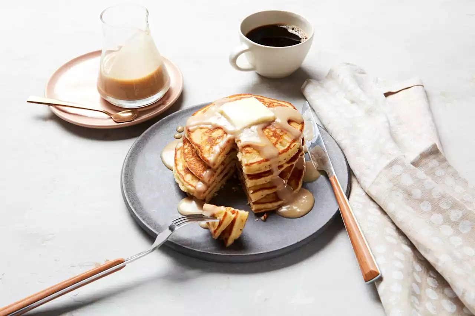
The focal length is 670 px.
1. what is distance of the pink saucer at [87, 94] to the camera
Reply in plain English.
That's 0.873 metres.
2. Depth to the gold spoon at [113, 116], please. Reply in plain English.
0.827 metres or so.
3. What distance is the spot at [220, 73] from the camera at? Reply in plain English.
Close to 0.948 metres.
4. If I'm looking through this camera, how far away is the knife at [340, 195]? Reply in plain English.
Roughly 0.724 metres.
5. For the log: distance between the gold spoon at [113, 116] and the pink saucer at [87, 94]? Reply in plain English.
It comes to 0.070 metres.
6. I need to know which is nearer the camera, the gray ceramic plate at [195, 240] or the glass creamer pitcher at [130, 59]. Reply in plain English.
It looks like the gray ceramic plate is nearer.
7. Report the depth value at the spot at [32, 226]. Reply in plain English.
The spot at [32, 226] sits about 0.723 metres away.
8. From this vantage point, how far off is the spot at [124, 125]? Reply in plain English.
About 0.822 metres.
